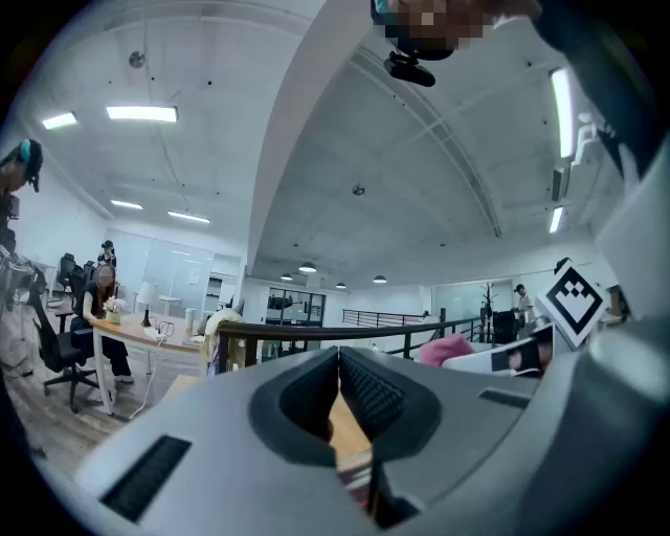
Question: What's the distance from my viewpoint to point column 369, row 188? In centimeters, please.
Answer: 278.0 cm

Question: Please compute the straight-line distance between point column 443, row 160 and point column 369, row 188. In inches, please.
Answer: 54.3 in

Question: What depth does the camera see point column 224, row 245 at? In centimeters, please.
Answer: 423.7 cm

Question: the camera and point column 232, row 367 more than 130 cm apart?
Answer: nope

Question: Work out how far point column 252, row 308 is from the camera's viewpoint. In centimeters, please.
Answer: 551.6 cm

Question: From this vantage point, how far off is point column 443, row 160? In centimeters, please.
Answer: 188.2 cm

